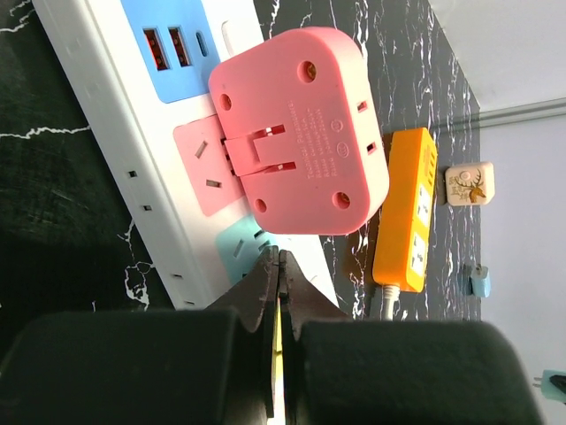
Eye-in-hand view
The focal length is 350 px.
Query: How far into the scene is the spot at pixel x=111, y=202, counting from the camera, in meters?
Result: 0.13 m
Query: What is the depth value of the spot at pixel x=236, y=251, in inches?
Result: 5 in
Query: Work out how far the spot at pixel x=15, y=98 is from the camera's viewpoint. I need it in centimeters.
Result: 11 cm
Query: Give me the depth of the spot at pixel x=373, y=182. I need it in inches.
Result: 4 in
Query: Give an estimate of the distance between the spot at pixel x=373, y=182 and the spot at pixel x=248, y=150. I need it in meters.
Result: 0.05 m
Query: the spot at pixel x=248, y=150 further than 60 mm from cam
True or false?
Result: True
